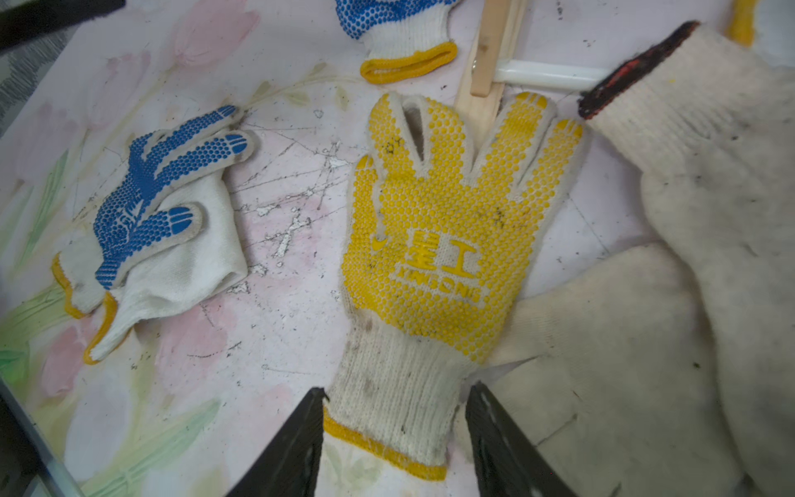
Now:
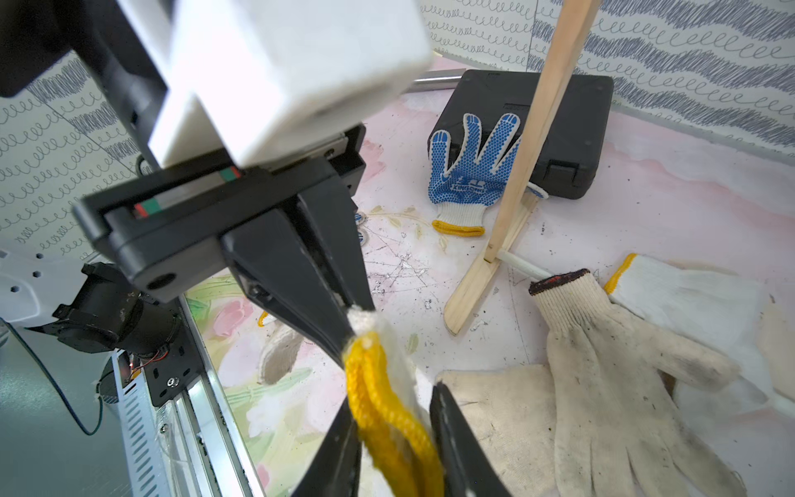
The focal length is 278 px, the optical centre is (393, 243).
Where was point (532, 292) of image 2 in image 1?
[589, 111]
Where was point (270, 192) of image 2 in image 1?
moved
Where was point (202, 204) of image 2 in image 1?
moved
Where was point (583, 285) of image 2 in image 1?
[693, 56]
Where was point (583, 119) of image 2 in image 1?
out of view
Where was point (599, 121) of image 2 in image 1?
out of view
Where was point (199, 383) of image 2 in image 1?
[38, 488]
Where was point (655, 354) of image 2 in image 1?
out of view
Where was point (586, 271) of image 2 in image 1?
[695, 25]
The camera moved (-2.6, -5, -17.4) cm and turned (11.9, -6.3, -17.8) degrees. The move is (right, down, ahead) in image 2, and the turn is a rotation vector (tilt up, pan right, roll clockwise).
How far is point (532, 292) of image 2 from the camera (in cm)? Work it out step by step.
Match in image 1: (589, 111)
Lens distortion: small, but non-square pixels can throw off triangulation
Depth ≈ 31.6 cm
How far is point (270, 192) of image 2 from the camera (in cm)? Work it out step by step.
Match in image 1: it moved, so can't triangulate
Depth ≈ 9.9 cm
